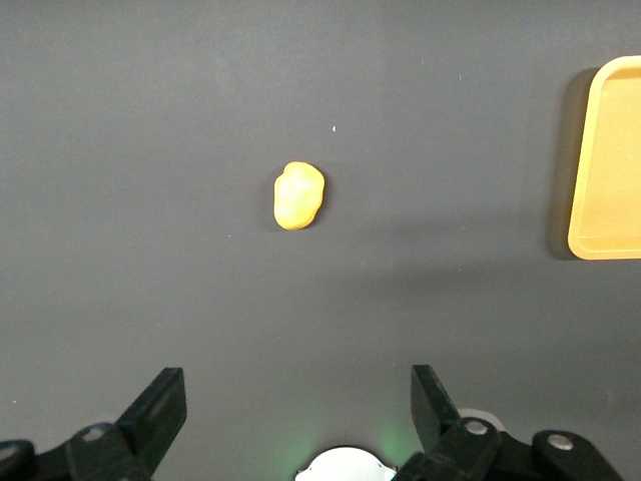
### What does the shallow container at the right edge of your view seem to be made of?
Smooth, probably plastic

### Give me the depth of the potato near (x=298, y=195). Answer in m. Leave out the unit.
0.499

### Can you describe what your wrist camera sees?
I'm looking down at a plain grey surface with a small, lumpy yellow object near the middle and part of a yellow tray at the right edge. Two black gripper fingers reach in from the bottom corners. Between them is a white rounded shape with a faint green glow around it.

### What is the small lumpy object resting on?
The small lumpy object is on the grey surface.

